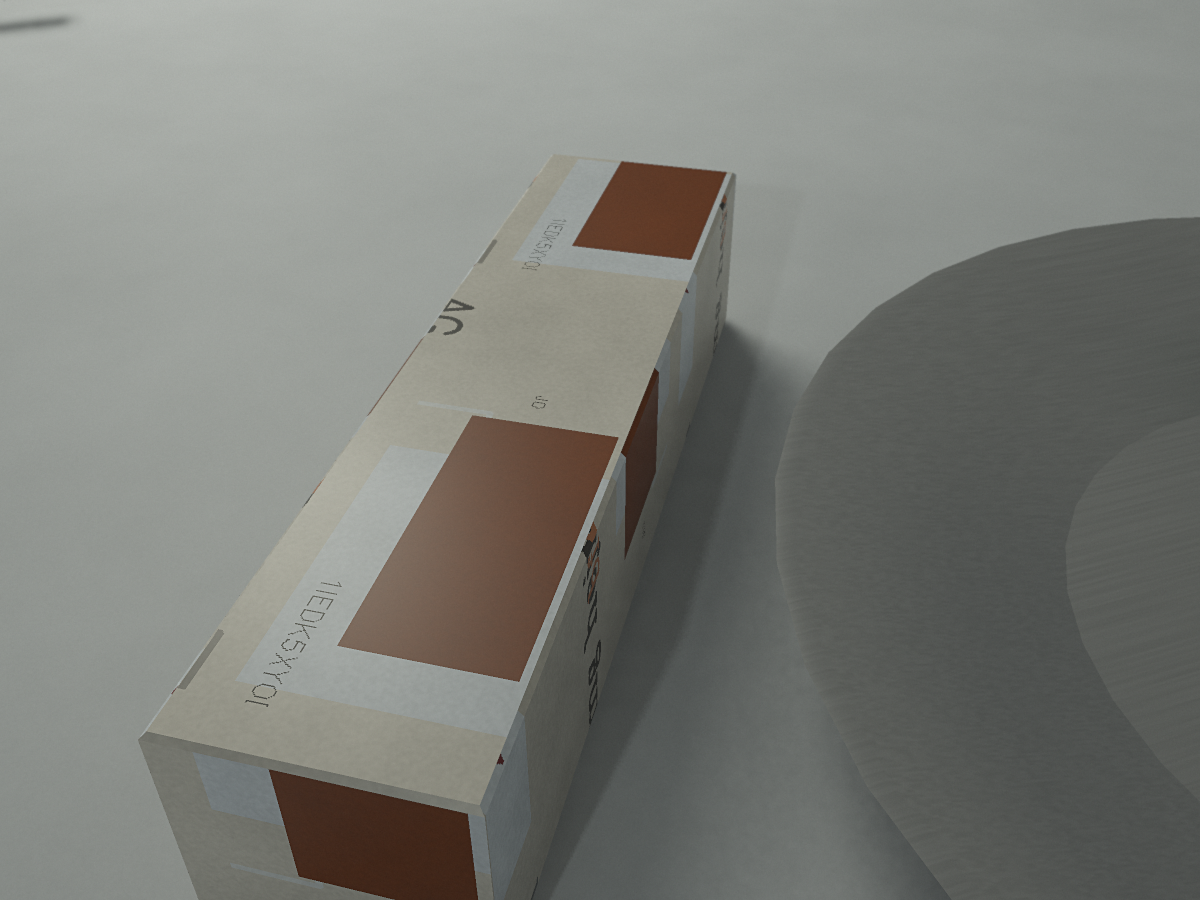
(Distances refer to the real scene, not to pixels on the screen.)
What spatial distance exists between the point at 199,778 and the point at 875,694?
0.288 feet

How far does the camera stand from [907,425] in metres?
0.217

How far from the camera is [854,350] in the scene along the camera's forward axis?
22.7 centimetres

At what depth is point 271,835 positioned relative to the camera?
0.139 m

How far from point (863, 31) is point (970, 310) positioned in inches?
9.19

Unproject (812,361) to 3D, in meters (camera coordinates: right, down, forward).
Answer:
(0.047, -0.020, 0.261)

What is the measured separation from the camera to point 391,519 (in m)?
0.163

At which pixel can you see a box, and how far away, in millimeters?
(460, 567), 155 millimeters

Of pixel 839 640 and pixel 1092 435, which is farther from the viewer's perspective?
pixel 1092 435

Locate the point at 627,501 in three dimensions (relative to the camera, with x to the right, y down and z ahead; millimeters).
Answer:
(4, 8, 182)

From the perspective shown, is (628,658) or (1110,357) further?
(1110,357)

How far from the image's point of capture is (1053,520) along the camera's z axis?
21.1cm

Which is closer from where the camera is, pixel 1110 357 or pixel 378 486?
pixel 378 486

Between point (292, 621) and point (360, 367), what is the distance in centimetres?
12.0

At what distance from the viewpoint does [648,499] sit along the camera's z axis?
20.2 centimetres

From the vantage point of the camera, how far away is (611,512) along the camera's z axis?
6.71 inches

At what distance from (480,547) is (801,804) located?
0.060 meters

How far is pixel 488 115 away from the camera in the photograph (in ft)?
1.231
